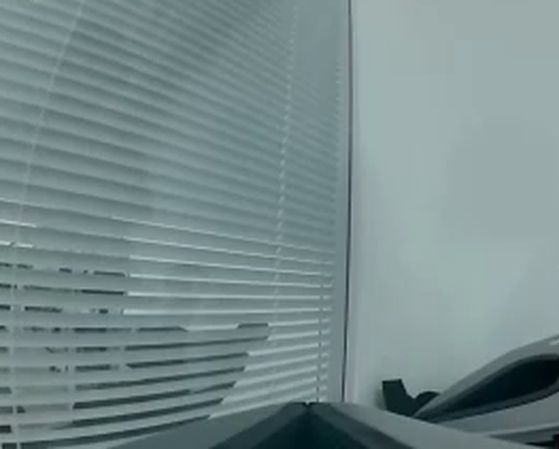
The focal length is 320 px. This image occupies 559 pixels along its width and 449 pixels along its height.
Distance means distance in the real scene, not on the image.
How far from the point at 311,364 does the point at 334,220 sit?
0.999 ft

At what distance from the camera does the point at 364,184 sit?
0.752 meters

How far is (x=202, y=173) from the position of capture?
1.540 feet

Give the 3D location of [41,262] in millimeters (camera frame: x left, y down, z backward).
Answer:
(264, 39, -317)

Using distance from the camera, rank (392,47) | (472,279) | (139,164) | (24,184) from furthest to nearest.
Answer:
(392,47), (472,279), (139,164), (24,184)

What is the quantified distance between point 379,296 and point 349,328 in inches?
4.04

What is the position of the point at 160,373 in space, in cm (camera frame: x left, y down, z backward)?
(15.9, 19.2, -38.7)

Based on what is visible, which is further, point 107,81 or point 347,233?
point 347,233

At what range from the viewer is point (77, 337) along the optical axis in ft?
1.088

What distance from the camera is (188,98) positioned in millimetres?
470

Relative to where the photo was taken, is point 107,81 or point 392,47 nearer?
point 107,81

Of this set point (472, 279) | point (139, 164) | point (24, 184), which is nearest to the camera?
point (24, 184)

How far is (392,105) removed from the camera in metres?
0.747

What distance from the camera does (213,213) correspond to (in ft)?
1.553

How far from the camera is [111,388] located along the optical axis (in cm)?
34.5

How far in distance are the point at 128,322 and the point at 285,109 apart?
46.1 cm

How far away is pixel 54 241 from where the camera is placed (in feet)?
1.078

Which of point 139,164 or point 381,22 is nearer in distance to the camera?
point 139,164

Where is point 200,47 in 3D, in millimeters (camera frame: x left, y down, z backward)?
(132, -289, -493)

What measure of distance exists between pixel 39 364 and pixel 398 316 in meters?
0.650

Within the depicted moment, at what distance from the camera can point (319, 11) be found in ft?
2.357

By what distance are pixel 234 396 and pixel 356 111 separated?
0.677 metres

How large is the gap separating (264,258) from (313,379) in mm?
272
